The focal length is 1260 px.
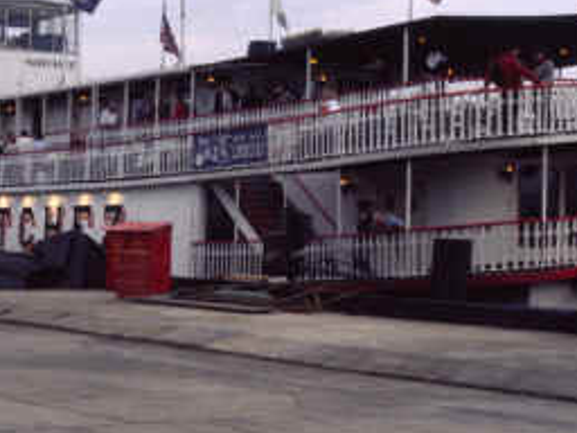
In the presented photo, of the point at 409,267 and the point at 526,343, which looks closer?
the point at 526,343

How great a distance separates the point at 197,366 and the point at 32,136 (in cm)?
2711

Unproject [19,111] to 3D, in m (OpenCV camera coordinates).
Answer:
(-9.31, -3.62, 43.52)

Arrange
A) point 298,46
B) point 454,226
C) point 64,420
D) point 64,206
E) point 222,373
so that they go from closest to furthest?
point 64,420 < point 222,373 < point 454,226 < point 298,46 < point 64,206

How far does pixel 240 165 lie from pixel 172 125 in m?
3.95

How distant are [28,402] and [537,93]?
41.5ft

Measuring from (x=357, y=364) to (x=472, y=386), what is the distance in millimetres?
2248

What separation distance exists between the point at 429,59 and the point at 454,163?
11.4ft

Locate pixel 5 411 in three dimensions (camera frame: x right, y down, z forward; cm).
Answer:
(-263, 181, 1156)

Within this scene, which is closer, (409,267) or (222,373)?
(222,373)

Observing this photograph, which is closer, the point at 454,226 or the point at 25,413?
the point at 25,413

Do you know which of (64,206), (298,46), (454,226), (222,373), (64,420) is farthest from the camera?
(64,206)

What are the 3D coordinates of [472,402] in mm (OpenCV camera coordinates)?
(1916, 1944, 13214)

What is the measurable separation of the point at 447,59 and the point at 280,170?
185 inches

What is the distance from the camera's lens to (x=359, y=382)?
15084mm

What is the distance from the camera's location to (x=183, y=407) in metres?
12.3

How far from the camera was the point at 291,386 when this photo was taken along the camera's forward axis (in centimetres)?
1442

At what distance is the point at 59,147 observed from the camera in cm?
3673

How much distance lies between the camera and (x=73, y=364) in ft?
53.5

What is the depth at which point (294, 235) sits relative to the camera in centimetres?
2668

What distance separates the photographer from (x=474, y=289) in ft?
75.9

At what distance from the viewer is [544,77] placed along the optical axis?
24.3 meters

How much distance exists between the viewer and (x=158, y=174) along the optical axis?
31.6 m
